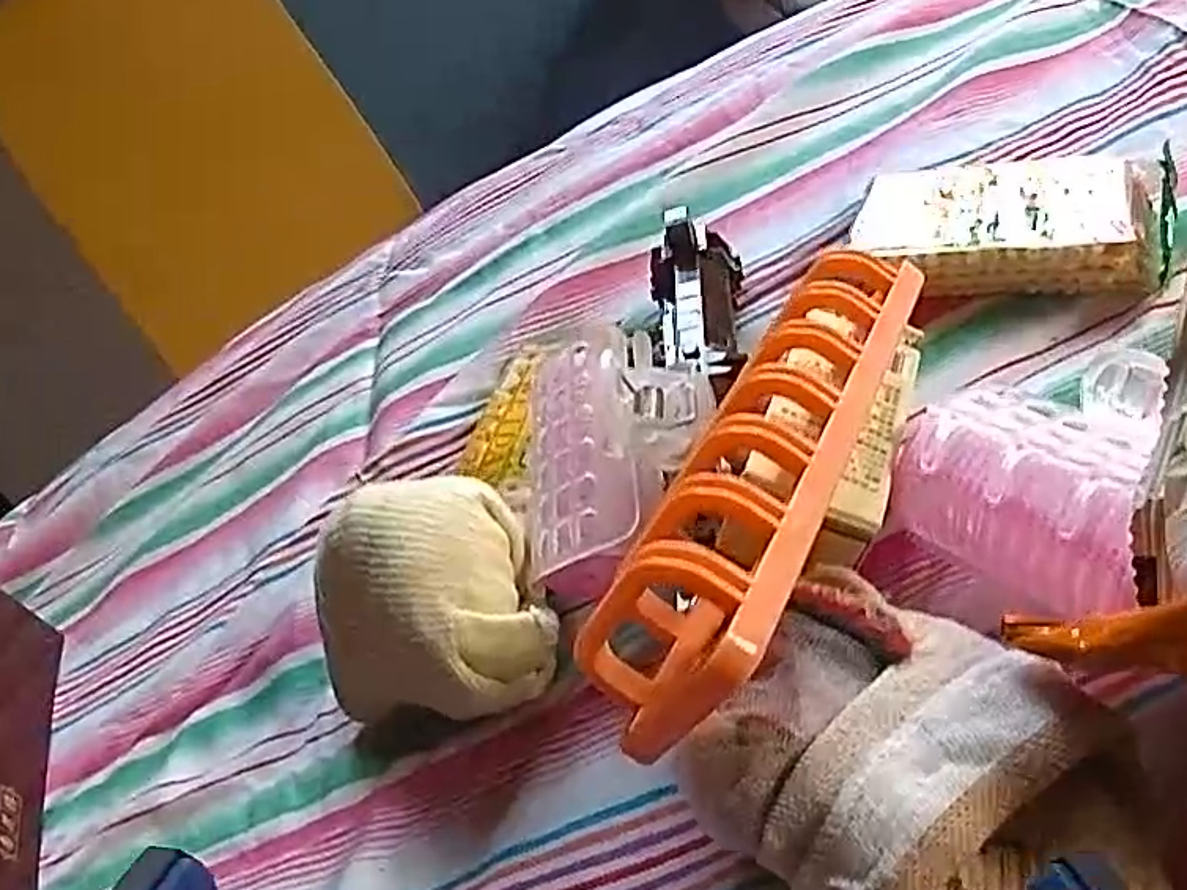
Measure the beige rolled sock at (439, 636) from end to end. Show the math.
Physical size: about 6.4 cm
Opposite edges: (386, 480), (469, 722)
Size in pixels = sqrt((469 - 386)^2 + (722 - 480)^2) = 256 px
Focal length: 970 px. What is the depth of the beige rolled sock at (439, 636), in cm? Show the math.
Depth = focal length * physical size / size in pixels = 970 * 6.4 / 256 = 24.2 cm
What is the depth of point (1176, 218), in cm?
23.1
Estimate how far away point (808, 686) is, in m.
0.162
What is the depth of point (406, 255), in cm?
45.4
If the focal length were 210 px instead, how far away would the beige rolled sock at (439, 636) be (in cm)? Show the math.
Depth = focal length * physical size / size in pixels = 210 * 6.4 / 256 = 5.2 cm
